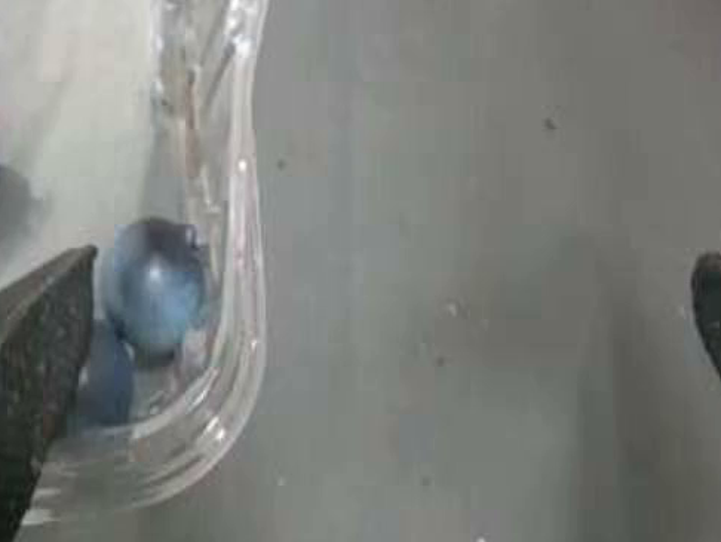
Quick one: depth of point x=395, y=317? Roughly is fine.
6 inches
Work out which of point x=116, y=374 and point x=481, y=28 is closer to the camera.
point x=116, y=374
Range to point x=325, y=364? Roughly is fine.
6 inches
